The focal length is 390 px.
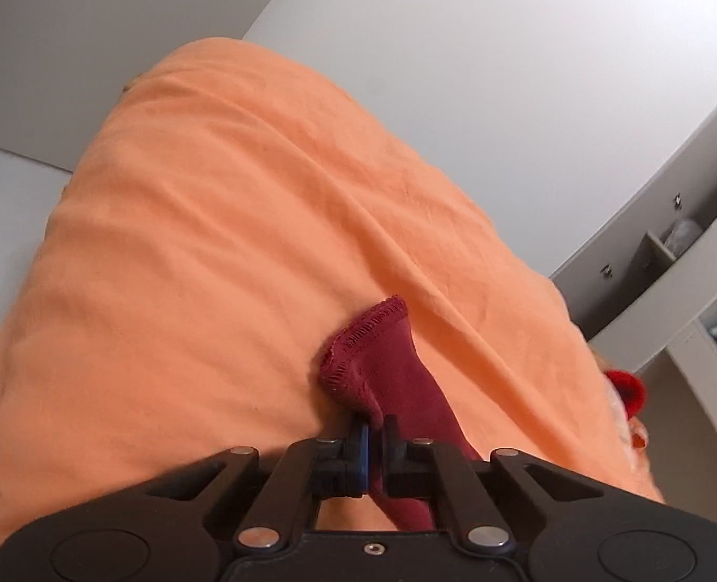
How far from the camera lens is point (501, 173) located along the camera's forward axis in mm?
1342

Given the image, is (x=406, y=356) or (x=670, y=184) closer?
(x=406, y=356)

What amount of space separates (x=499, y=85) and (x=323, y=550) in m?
1.366

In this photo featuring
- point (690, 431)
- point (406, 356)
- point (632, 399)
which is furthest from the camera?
point (690, 431)

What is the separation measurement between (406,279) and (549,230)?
5.110 feet

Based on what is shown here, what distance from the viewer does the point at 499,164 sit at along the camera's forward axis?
1315 mm

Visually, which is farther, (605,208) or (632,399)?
(605,208)

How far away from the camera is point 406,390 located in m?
0.168

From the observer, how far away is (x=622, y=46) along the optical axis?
1.004 m

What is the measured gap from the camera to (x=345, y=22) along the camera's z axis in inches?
36.42

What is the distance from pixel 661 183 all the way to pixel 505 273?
71.11 inches

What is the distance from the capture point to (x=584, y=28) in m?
0.968

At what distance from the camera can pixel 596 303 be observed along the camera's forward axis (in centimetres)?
189.3

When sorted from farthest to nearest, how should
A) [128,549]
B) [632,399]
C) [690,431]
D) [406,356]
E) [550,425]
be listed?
[690,431]
[632,399]
[550,425]
[406,356]
[128,549]

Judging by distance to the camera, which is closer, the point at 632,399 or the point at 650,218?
the point at 632,399

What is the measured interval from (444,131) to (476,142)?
12.6 cm

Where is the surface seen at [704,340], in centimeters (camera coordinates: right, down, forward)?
(150.9, 16.8, 121.4)

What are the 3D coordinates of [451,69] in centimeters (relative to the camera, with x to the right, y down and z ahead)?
(27.4, -70.0, 106.4)

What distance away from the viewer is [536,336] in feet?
1.053

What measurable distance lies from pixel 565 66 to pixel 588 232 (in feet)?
2.640

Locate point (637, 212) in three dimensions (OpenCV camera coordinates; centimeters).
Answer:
(132.5, -41.9, 152.4)

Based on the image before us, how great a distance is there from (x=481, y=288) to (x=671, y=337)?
1.678m

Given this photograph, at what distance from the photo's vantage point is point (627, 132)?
1.259 metres
